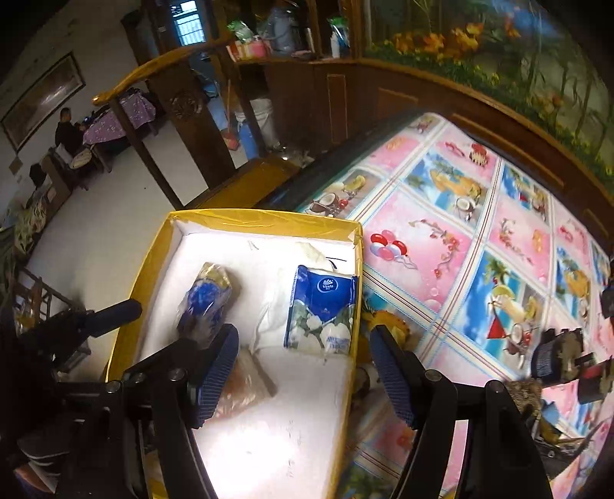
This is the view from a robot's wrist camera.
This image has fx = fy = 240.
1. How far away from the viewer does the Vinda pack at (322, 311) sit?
19.4cm
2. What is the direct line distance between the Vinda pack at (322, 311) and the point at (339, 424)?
10.6cm
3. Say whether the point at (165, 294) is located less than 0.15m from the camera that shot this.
no
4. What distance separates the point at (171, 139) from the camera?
226.2cm
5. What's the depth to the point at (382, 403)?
18.3cm
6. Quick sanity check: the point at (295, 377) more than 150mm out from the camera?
yes
